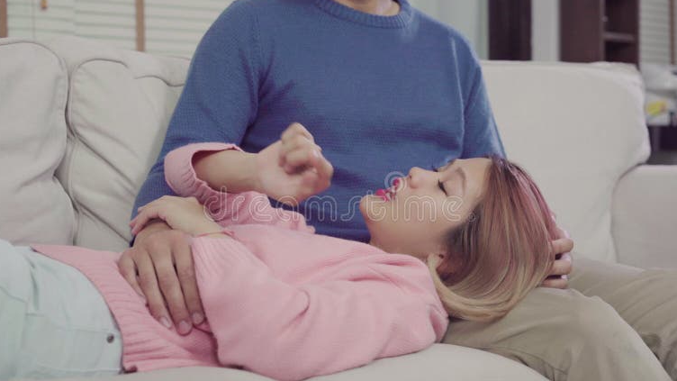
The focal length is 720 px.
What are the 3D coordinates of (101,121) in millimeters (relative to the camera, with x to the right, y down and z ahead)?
(-450, -131, 1375)

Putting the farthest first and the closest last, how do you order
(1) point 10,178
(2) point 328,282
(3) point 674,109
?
(3) point 674,109
(1) point 10,178
(2) point 328,282

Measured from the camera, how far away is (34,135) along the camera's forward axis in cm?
129

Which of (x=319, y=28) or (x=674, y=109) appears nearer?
(x=319, y=28)

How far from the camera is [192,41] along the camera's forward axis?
132 inches

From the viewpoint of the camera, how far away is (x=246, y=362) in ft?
2.98

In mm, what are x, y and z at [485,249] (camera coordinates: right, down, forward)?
(238, 96, 1170)

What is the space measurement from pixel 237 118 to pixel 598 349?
72cm

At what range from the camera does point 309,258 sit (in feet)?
3.43

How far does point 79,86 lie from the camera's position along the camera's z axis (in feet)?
4.51

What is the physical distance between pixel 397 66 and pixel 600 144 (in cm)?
65

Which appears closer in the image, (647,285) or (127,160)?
(647,285)

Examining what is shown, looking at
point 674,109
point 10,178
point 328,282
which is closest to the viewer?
point 328,282

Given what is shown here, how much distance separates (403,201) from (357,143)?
0.24 m

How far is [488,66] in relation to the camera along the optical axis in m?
1.81

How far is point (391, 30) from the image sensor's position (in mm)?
1487

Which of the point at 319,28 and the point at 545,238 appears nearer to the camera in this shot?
the point at 545,238

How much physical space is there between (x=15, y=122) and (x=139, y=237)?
1.26ft

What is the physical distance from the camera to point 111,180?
1359 mm

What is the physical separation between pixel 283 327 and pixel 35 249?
397 mm

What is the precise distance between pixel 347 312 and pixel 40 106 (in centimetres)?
73

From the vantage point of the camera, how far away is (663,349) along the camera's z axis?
40.4 inches

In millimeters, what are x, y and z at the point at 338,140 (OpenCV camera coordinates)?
(1, -96, 1376)
